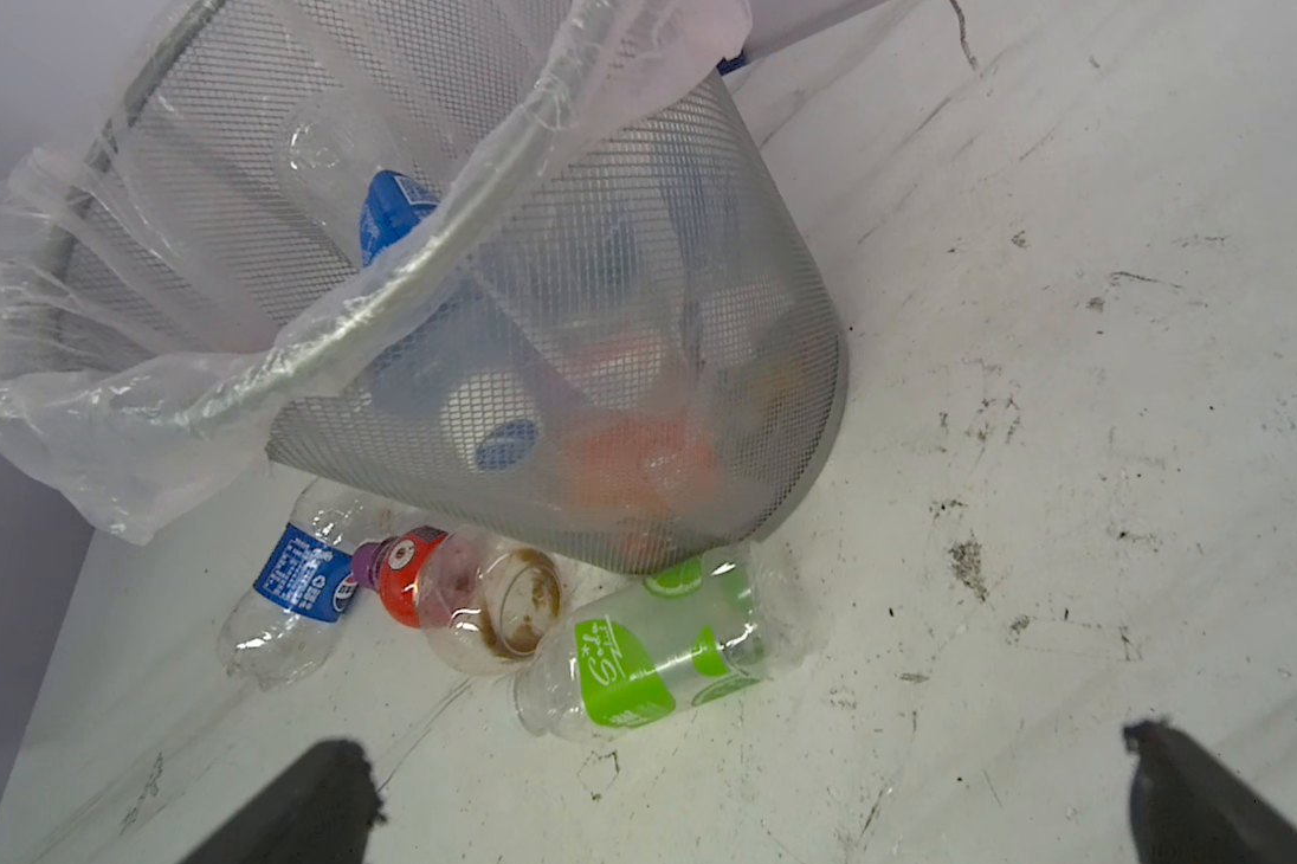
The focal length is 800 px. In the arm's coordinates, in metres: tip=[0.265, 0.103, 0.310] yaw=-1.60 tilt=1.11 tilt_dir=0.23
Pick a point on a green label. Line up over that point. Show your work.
Green label: pixel (621, 683)
Spot straight below the gripper: (1079, 837)
Offset right in the picture ≈ -0.178 m
Offset up in the picture ≈ 0.059 m
Picture right, in the arm's axes = (cos(yaw), sin(yaw)) = (cos(-1.60), sin(-1.60)) = (-0.029, -1.000)
Picture up, in the arm's axes = (-sin(yaw), cos(yaw)) = (1.000, -0.029)
Move = offset right * picture right + offset up * picture up = -0.178 * (-0.029, -1.000) + 0.059 * (1.000, -0.029) = (0.064, 0.176) m
Target = tip + move = (0.265, 0.103) + (0.064, 0.176) = (0.329, 0.279) m
Length of the move = sqrt(0.064^2 + 0.176^2) = 0.187 m
Lined up before the move (within 0.02 m)? 0.187 >= 0.02, so no
